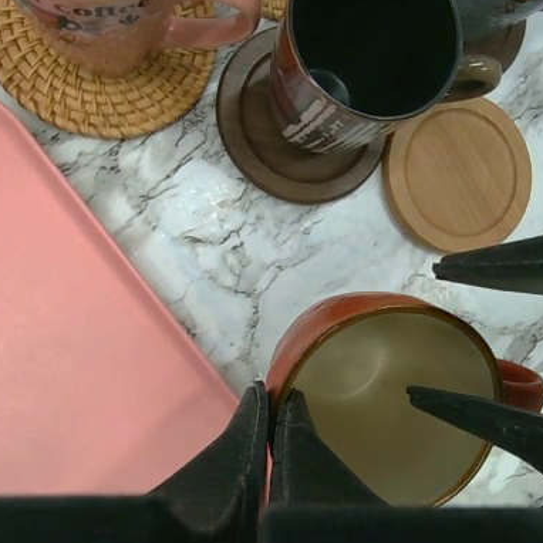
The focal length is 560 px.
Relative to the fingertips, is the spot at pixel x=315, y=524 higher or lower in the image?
Lower.

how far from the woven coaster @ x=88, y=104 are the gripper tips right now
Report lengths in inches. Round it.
roughly 7in

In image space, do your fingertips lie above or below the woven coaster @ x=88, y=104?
Below.

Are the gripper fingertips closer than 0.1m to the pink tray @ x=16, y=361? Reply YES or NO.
NO.

